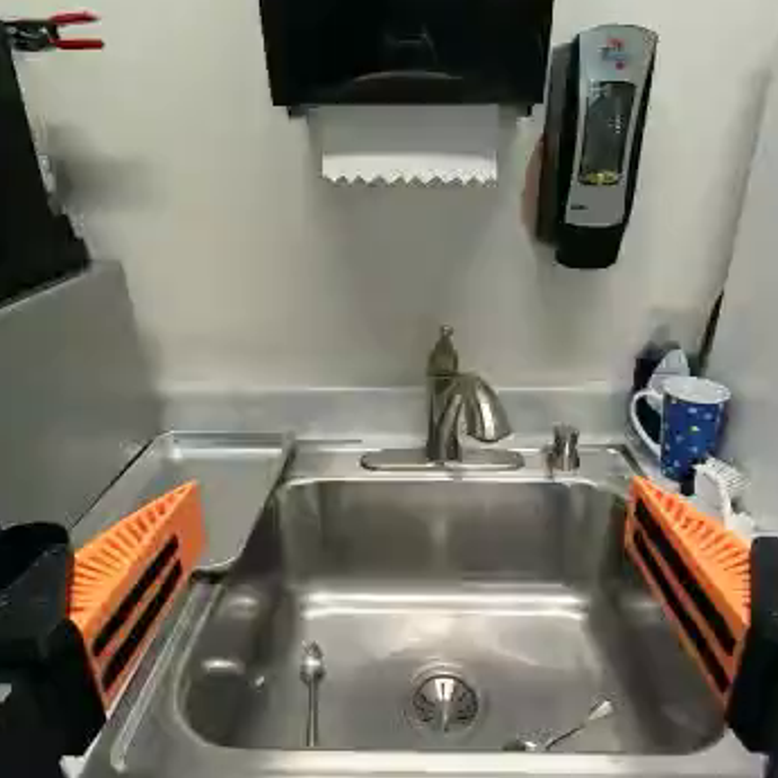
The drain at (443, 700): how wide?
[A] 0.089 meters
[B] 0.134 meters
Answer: A
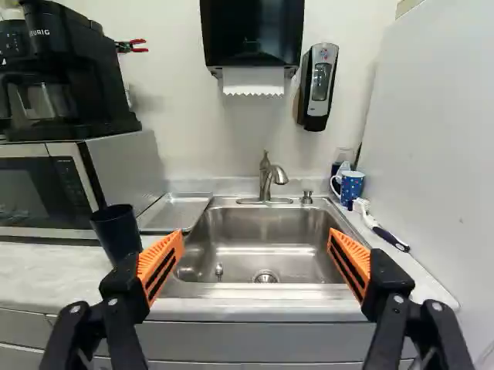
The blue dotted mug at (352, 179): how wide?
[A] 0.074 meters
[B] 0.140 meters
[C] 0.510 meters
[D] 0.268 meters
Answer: B
